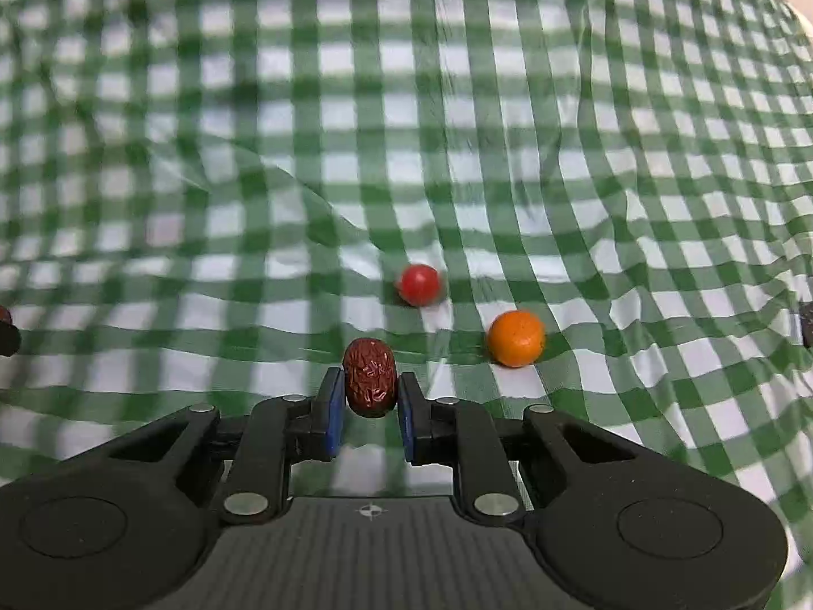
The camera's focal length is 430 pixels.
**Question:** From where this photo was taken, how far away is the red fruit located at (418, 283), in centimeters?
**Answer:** 29.7 centimeters.

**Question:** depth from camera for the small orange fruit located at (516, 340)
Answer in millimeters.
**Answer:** 256 millimeters.

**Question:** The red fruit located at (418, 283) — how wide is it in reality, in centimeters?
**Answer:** 3.1 centimeters.

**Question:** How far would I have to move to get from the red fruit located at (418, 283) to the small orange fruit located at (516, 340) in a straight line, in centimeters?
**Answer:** 8.0 centimeters.

